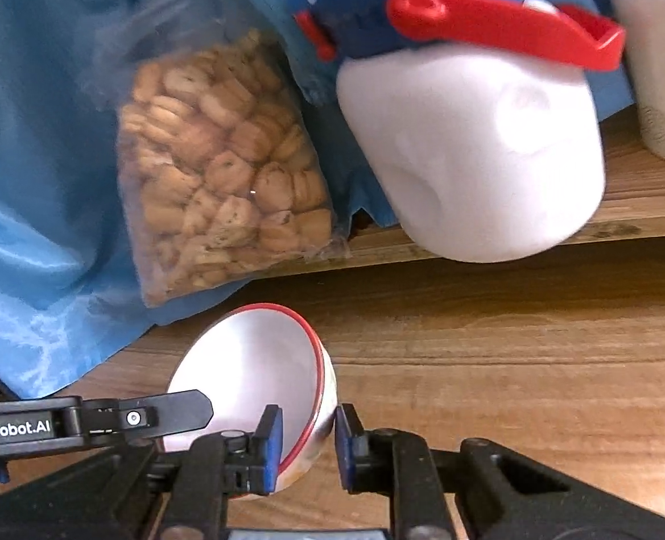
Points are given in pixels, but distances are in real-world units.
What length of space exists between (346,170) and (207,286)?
0.118 meters

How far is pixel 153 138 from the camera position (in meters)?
0.229

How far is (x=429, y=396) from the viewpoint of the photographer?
0.738 ft

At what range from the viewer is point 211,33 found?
0.233 m

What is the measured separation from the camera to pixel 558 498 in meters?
0.060

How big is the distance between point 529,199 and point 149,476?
0.156 meters

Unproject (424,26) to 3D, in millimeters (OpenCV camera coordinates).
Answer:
(30, -79, 117)

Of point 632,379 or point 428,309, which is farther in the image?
point 428,309

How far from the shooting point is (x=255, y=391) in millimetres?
177

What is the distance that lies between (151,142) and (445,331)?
21.7 centimetres

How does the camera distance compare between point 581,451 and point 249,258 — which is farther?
point 249,258

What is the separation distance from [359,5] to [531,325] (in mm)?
192

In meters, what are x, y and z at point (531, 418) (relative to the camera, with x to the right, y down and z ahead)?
(0.101, 0.071, 0.184)

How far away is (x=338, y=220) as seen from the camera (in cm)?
25.2

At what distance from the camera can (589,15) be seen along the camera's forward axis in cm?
14.4

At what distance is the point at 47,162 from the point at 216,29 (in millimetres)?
225

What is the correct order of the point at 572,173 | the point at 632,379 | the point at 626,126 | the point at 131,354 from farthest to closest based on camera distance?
the point at 131,354, the point at 626,126, the point at 632,379, the point at 572,173

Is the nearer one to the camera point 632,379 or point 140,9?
point 632,379

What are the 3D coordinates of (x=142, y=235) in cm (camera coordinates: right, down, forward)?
(-13.2, -2.6, 27.3)

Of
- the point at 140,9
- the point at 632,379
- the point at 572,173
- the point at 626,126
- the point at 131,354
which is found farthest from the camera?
the point at 131,354

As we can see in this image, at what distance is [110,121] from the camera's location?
33.8 cm

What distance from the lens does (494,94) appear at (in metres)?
0.128

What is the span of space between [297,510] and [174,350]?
23.8cm
